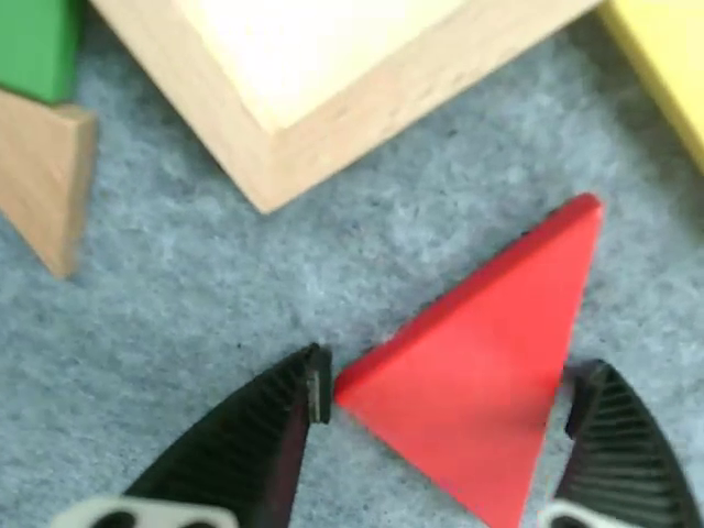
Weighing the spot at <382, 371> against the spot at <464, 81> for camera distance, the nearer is the spot at <464, 81>.
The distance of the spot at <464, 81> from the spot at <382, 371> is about 0.061 m.
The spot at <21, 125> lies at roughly 0.084 m from the camera.
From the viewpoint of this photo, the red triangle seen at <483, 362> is 0.105 m away.
